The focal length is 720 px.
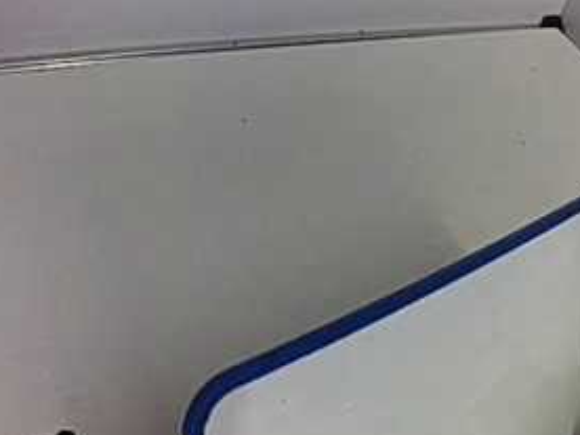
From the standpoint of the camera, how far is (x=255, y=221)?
541 millimetres

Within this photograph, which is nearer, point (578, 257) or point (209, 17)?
point (578, 257)

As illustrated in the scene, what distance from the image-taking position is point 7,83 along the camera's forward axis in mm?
590

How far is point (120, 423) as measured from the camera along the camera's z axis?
0.412 metres

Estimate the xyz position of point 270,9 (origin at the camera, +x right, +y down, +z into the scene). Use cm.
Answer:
(-2.2, -21.2, 71.2)

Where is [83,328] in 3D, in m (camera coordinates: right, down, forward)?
(-0.134, 0.074, 0.450)

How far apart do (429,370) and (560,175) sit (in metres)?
0.441

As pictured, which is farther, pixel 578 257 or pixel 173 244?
pixel 173 244

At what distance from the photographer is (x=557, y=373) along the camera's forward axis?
324 millimetres

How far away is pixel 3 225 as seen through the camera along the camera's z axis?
0.490 metres

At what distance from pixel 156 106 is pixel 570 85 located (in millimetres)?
465

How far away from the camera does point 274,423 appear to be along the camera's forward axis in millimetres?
228

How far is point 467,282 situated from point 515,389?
0.239 ft

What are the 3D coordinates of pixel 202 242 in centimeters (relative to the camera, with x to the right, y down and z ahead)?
(-6.3, 1.9, 51.7)

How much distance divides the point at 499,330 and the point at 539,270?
3.3 centimetres

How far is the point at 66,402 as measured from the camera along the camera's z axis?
41.3cm

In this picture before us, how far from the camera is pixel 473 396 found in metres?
0.288

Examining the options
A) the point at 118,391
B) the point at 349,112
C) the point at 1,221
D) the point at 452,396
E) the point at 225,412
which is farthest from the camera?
the point at 349,112

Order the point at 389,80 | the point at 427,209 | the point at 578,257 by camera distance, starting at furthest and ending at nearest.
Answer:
the point at 389,80, the point at 427,209, the point at 578,257

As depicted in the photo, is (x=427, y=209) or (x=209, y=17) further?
(x=209, y=17)

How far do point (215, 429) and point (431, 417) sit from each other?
9.8cm

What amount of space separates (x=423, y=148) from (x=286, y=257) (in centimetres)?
18.9

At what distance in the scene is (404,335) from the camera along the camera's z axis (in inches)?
10.01
